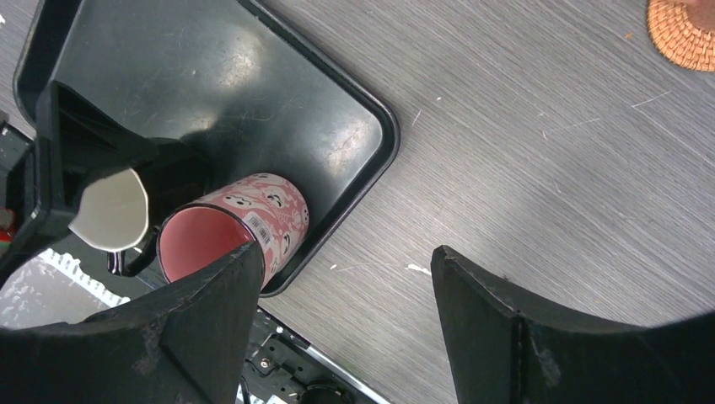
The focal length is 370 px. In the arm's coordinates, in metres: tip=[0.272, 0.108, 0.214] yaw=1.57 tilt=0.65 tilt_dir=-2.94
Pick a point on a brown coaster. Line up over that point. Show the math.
Brown coaster: pixel (684, 41)
Spot straight below the gripper: (380, 178)
Gap right in the picture ≈ 0.227 m
Gap up in the picture ≈ 0.109 m
Picture right, in the arm's axes = (cos(yaw), sin(yaw)) = (cos(1.57), sin(1.57)) = (0.001, 1.000)
Picture up, in the arm's axes = (-sin(yaw), cos(yaw)) = (-1.000, 0.001)
Move = gap right × picture right + gap up × picture up = 0.227 × (0.001, 1.000) + 0.109 × (-1.000, 0.001) = (-0.109, 0.227) m
Goal = tip + move = (0.272, 0.108) + (-0.109, 0.227) = (0.163, 0.335) m
Length of the move = √((-0.109)² + 0.227²) = 0.252 m
Already lined up (within 0.02 m)? 0.252 ≥ 0.02, so no
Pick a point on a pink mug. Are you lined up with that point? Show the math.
Pink mug: pixel (254, 210)
Spot straight below the gripper: (380, 178)
Gap right in the picture ≈ -0.087 m
Gap up in the picture ≈ -0.014 m
Picture right, in the arm's axes = (cos(yaw), sin(yaw)) = (cos(1.57), sin(1.57)) = (0.001, 1.000)
Picture up, in the arm's axes = (-sin(yaw), cos(yaw)) = (-1.000, 0.001)
Move = gap right × picture right + gap up × picture up = -0.087 × (0.001, 1.000) + (-0.014) × (-1.000, 0.001) = (0.014, -0.087) m
Goal = tip + move = (0.272, 0.108) + (0.014, -0.087) = (0.286, 0.021) m
Length of the move = √(0.014² + (-0.087)²) = 0.088 m
Lined up (within 0.02 m)? 0.088 ≥ 0.02, so no
